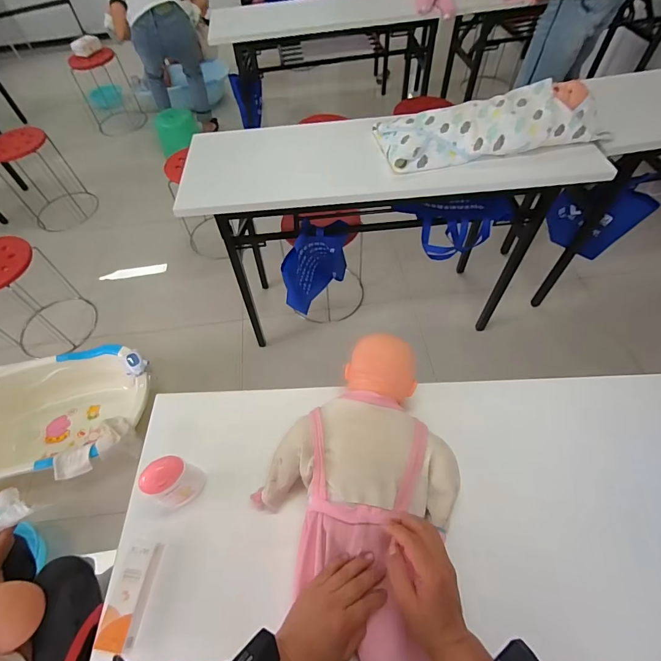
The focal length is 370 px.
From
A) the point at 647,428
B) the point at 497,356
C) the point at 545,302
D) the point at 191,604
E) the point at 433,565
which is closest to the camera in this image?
the point at 433,565

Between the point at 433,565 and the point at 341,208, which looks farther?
the point at 341,208

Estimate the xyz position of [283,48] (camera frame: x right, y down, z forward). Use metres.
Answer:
(-0.245, -1.448, 1.942)

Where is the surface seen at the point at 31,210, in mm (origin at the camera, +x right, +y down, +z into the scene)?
(-1803, -723, 2169)

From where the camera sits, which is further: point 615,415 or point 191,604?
point 615,415

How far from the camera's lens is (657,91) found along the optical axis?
5.478 ft

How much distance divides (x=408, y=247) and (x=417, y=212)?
59.9 centimetres

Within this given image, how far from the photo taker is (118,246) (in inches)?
81.15

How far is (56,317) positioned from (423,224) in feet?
5.454

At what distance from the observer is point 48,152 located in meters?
1.928

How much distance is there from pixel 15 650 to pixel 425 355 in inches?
57.18

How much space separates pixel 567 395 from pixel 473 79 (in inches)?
72.96

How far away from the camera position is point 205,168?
1150mm

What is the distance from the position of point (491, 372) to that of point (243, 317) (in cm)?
108.5

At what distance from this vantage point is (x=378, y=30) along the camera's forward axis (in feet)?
6.279

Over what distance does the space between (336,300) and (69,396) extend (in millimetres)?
1179

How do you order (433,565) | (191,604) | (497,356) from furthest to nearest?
(497,356)
(191,604)
(433,565)

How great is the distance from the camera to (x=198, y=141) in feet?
3.758

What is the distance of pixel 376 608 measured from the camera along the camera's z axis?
453 millimetres

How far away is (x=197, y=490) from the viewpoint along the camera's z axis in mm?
568

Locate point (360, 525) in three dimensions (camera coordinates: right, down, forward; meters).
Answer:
(0.039, 0.262, 0.490)

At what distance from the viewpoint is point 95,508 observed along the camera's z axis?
1.285 m
